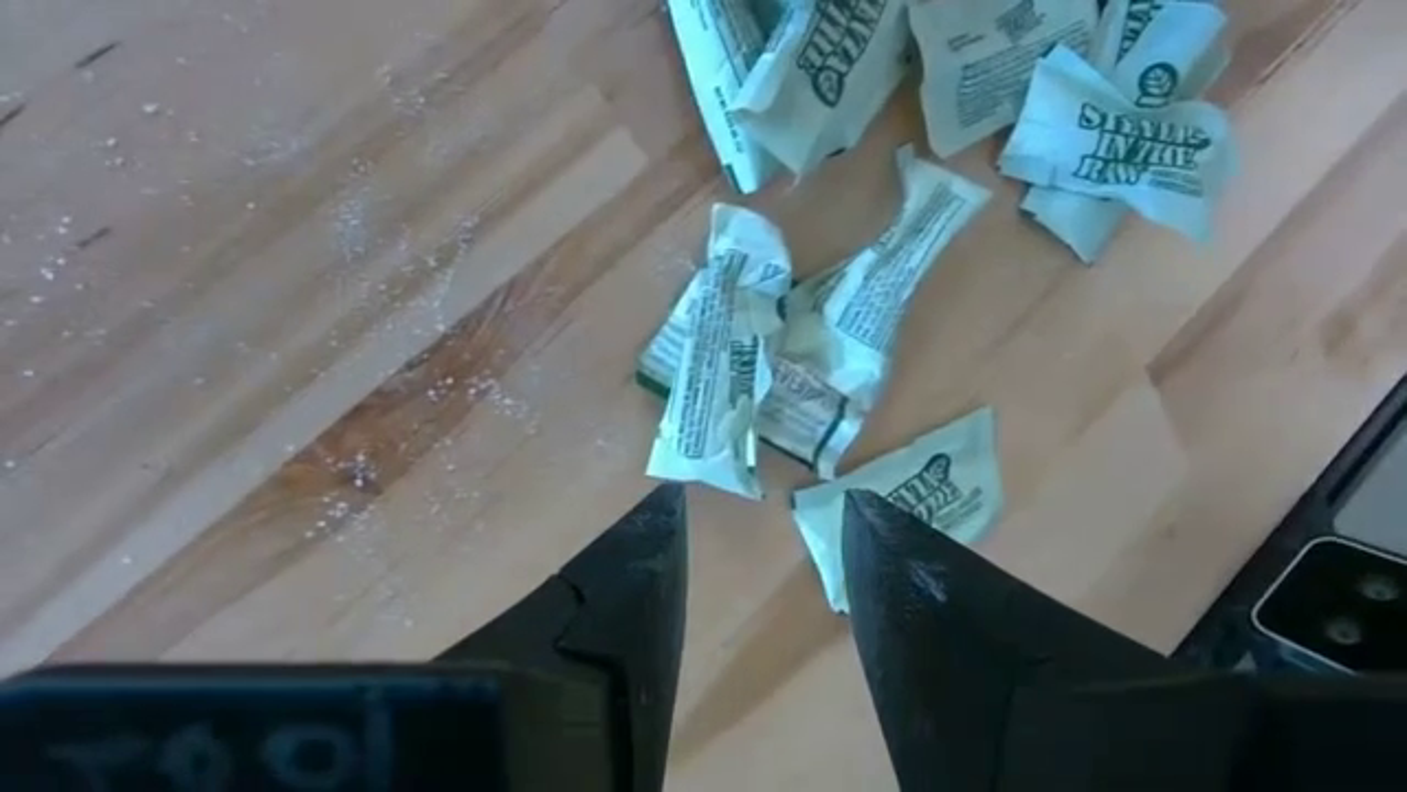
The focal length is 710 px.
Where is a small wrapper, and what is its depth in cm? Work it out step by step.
Position in the image: (706, 441)
Opposite edges: (704, 482), (762, 216)
Apparent size = √((762 − 704)² + (482 − 216)²) = 272 px
Actual size ≈ 5.5 cm
Depth = focal length × actual size / apparent size = 710 × 5.5 / 272 = 14.4 cm
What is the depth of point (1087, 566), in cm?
21.3
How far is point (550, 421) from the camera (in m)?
0.144
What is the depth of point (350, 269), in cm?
12.6
